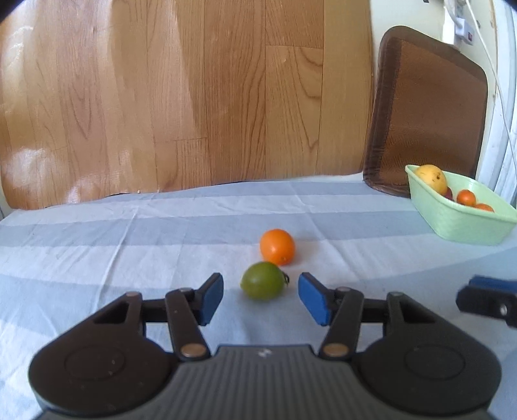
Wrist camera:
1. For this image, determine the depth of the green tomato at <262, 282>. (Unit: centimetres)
It's roughly 16.4 centimetres from the lens.
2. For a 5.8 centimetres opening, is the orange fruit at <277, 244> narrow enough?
yep
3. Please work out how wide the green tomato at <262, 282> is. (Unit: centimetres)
3.0 centimetres, roughly.
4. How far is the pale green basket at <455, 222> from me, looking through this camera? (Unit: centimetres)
22.2 centimetres.
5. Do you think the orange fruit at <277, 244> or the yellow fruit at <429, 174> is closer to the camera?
It's the orange fruit.
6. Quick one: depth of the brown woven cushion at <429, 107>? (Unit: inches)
I'd estimate 13.5 inches.
